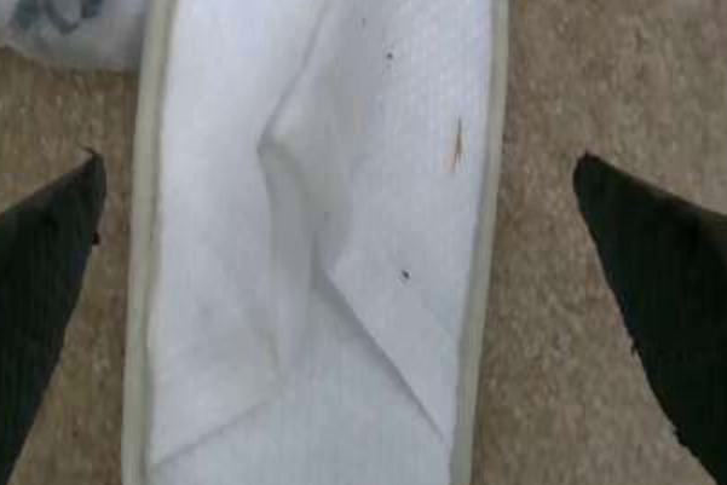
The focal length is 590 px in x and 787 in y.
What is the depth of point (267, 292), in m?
0.15
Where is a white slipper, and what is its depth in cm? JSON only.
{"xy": [345, 271], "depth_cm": 15.4}
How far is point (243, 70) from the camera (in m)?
0.16
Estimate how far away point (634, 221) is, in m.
0.10
